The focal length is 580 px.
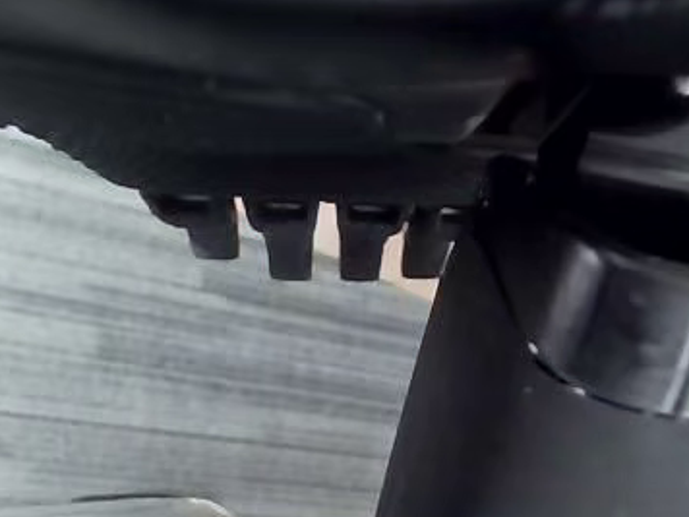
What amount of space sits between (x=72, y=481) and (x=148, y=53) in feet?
1.570

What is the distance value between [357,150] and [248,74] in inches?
0.83

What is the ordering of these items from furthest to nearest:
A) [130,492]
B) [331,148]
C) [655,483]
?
[130,492]
[331,148]
[655,483]

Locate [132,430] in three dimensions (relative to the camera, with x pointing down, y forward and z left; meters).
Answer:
(0.143, 0.470, 0.176)

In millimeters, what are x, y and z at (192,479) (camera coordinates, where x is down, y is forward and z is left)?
(185, 468, 129)

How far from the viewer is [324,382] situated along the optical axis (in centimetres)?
53.9

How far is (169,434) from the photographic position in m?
0.477

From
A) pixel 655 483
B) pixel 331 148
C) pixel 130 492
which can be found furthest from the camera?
pixel 130 492

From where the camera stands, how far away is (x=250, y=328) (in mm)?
537

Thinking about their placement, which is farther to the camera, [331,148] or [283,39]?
[331,148]

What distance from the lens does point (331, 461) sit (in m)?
0.510

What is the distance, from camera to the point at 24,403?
45.5 cm

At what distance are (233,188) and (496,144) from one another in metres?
0.046

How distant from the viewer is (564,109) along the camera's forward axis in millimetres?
56

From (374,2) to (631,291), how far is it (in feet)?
0.090

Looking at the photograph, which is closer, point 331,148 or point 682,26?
point 682,26

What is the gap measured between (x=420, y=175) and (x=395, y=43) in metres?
0.039

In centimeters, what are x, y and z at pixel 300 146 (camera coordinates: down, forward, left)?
(-1.2, 6.8, 0.5)

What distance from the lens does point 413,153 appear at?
0.257ft

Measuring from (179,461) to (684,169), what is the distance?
0.487 m

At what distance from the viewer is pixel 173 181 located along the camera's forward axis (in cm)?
9.3

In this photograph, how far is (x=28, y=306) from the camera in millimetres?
486
